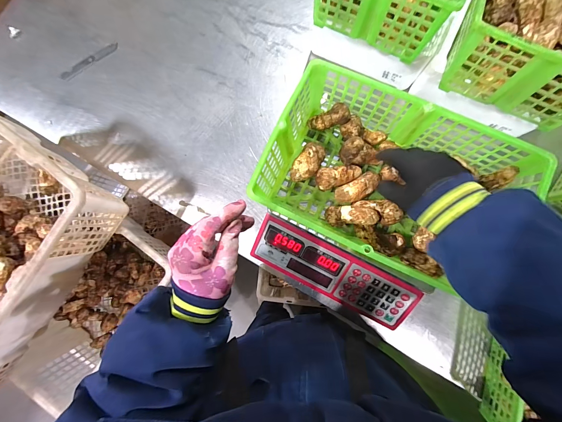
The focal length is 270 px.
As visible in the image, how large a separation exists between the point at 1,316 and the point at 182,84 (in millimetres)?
508

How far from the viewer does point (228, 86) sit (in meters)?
0.58

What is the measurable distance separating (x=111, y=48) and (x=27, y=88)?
22.3 cm

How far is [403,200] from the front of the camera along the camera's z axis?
314mm

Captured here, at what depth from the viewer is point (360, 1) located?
0.38 meters

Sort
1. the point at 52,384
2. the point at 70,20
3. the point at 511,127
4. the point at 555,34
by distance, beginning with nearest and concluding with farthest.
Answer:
the point at 555,34 < the point at 511,127 < the point at 52,384 < the point at 70,20

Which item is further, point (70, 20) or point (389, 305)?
point (70, 20)

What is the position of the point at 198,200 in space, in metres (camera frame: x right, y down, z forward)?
(-0.175, -0.021, 0.565)

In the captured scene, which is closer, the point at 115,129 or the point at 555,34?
the point at 555,34

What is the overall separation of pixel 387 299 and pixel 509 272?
26.0 centimetres

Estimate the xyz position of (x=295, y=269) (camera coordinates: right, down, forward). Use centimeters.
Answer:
(2.8, 11.0, 49.3)

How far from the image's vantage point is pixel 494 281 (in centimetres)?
23.2

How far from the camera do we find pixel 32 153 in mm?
380

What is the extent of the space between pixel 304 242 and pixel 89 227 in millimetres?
362

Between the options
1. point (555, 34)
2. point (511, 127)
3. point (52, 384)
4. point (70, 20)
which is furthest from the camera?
point (70, 20)

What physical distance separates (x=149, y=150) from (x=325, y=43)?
0.45 m

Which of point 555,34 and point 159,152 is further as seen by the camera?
point 159,152

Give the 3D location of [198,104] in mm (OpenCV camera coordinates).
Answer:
(-179, -230, 575)

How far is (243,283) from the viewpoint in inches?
48.17

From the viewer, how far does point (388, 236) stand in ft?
1.30

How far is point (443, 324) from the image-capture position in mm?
511

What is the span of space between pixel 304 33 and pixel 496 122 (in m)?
0.43

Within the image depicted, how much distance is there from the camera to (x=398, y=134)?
1.365 ft
